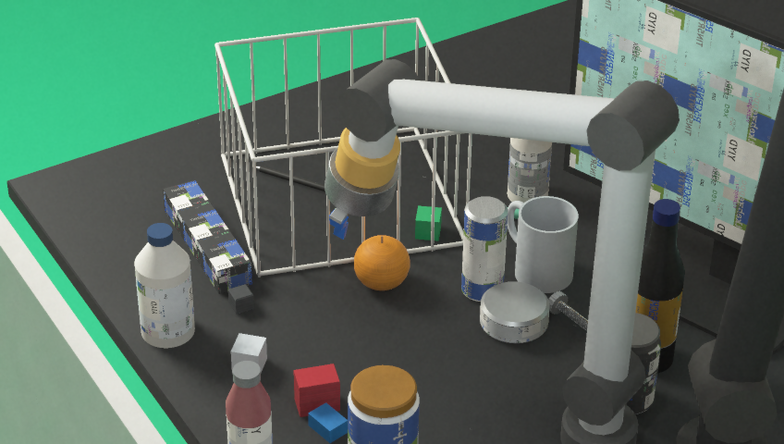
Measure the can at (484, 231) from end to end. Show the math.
Real size: about 12.8 cm
Edges: (482, 294), (486, 196)
Size in pixels = sqrt((486 - 482)^2 + (294 - 196)^2) = 98 px
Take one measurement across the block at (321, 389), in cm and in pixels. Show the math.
Real size: about 5.3 cm
Edges: (294, 394), (339, 386)
Size in pixels = sqrt((339 - 294)^2 + (394 - 386)^2) = 46 px
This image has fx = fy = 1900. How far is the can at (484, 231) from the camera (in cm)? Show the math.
Depth = focal length * real size / size in pixels = 1900 * 12.8 / 98 = 248.2 cm
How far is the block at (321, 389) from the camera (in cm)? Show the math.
Depth = focal length * real size / size in pixels = 1900 * 5.3 / 46 = 218.9 cm
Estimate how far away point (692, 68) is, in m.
2.265
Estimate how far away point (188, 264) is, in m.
2.277
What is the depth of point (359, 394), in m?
2.062
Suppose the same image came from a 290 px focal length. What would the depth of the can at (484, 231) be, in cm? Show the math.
Depth = focal length * real size / size in pixels = 290 * 12.8 / 98 = 37.9 cm
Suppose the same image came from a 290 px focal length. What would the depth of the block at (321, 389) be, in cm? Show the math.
Depth = focal length * real size / size in pixels = 290 * 5.3 / 46 = 33.4 cm
